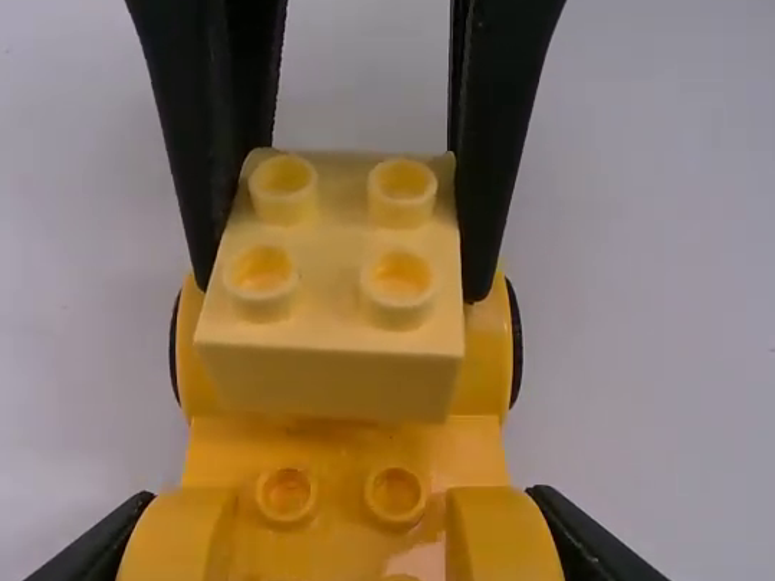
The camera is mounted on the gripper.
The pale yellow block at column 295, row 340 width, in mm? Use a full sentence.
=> Measured across, the pale yellow block at column 295, row 340 comes to 33 millimetres.
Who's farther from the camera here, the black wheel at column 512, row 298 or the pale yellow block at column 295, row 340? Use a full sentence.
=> Of the black wheel at column 512, row 298 and the pale yellow block at column 295, row 340, the more remote from the camera is the black wheel.
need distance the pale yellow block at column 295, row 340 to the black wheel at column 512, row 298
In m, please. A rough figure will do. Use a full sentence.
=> Measured in 3D, the distance from the pale yellow block at column 295, row 340 to the black wheel at column 512, row 298 is 0.05 metres.
